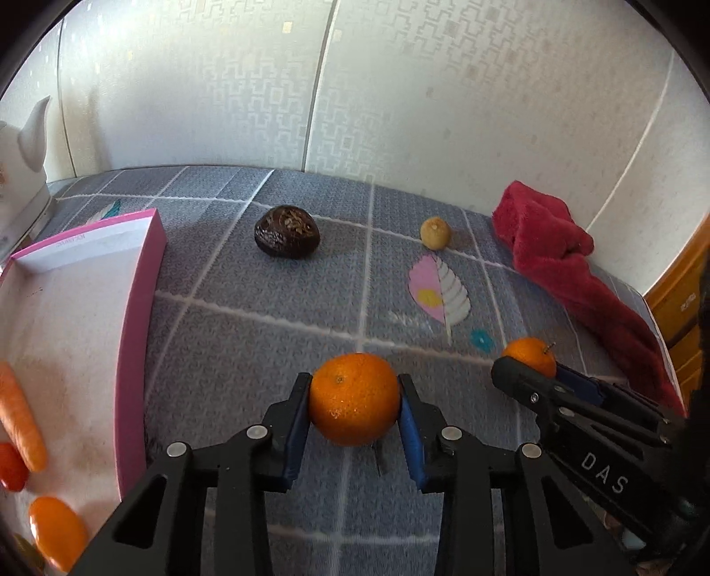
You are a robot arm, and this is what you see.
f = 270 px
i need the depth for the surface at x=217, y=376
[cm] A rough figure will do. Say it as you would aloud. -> Twelve centimetres
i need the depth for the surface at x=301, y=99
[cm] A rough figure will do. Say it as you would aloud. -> Twenty centimetres
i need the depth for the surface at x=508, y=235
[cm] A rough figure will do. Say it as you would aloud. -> Twenty-three centimetres
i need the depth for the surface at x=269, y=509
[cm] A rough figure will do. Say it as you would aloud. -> Nine centimetres
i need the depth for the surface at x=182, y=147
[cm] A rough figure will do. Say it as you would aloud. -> Twenty-two centimetres
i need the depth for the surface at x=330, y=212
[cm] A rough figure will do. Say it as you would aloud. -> Twenty-two centimetres
